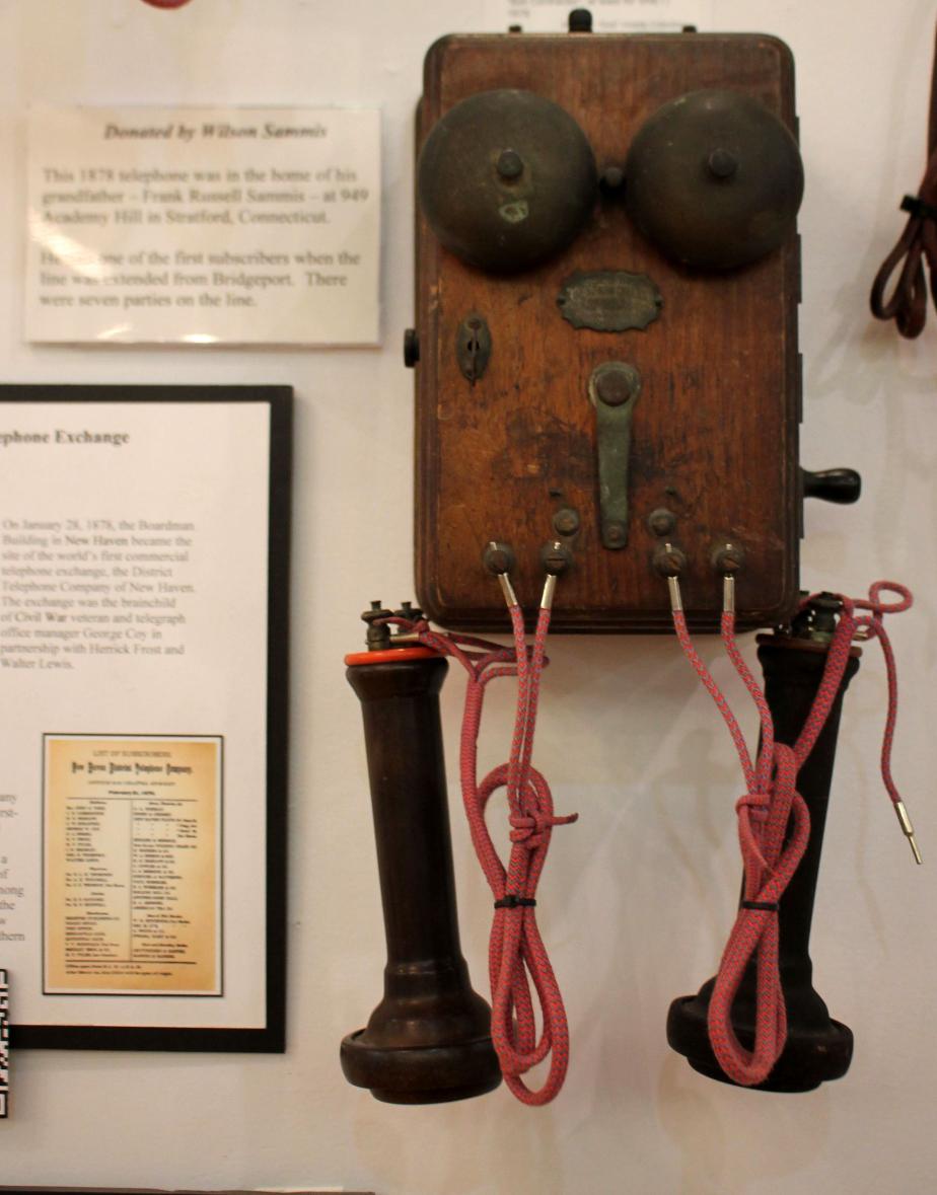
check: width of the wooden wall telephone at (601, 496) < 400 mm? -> yes
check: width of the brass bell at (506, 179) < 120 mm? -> yes
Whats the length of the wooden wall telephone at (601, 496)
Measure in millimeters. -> 399
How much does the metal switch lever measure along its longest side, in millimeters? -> 69
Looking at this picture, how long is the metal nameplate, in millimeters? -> 39
